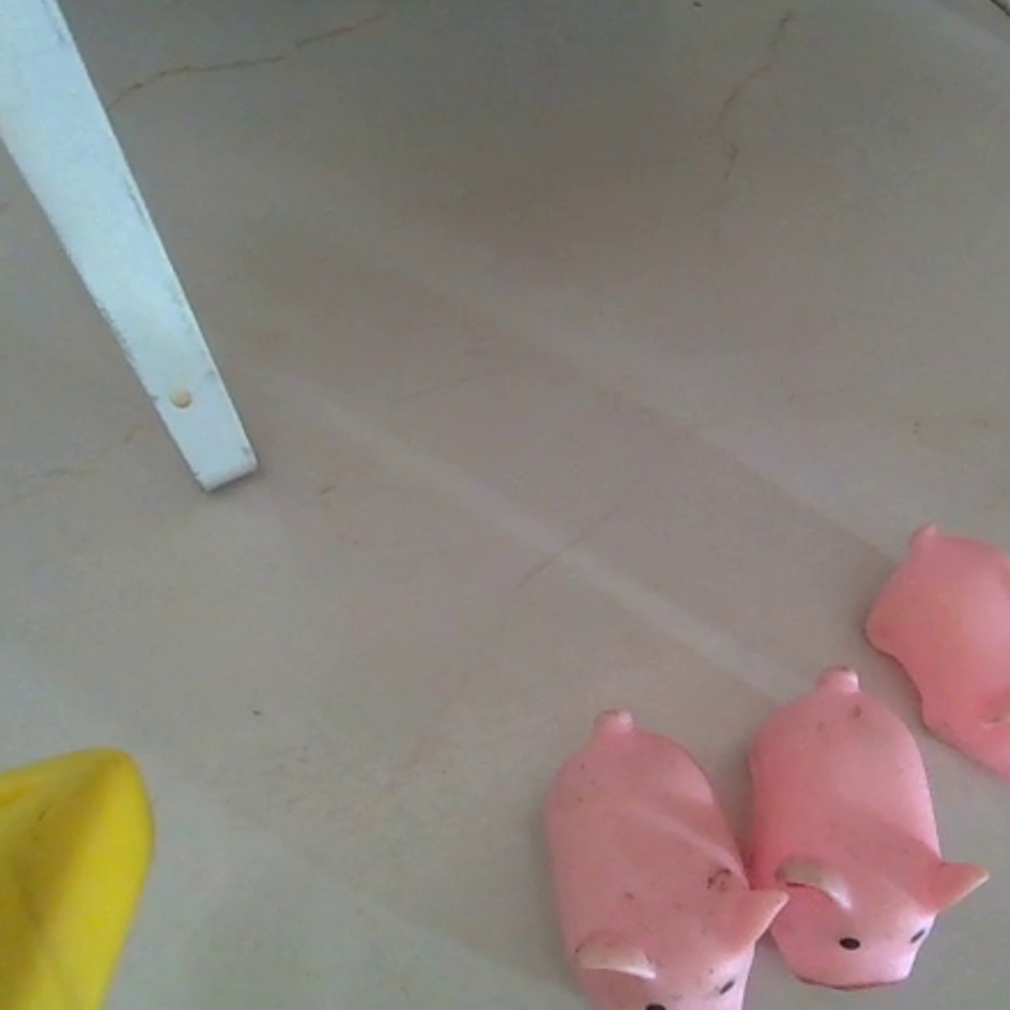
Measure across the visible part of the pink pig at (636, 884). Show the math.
Physical size ≈ 3.0 cm
Edges: (562, 934), (727, 824)
Apparent size = sqrt((727 - 562)^2 + (934 - 824)^2) = 198 px
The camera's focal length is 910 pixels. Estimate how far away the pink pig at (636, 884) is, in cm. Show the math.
Depth = focal length * physical size / apparent size = 910 * 3.0 / 198 = 13.8 cm
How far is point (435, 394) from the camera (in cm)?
20.0
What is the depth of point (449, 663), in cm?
17.2
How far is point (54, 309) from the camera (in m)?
0.199
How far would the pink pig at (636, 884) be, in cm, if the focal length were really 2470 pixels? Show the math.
Depth = focal length * physical size / apparent size = 2470 * 3.0 / 198 = 37.4 cm
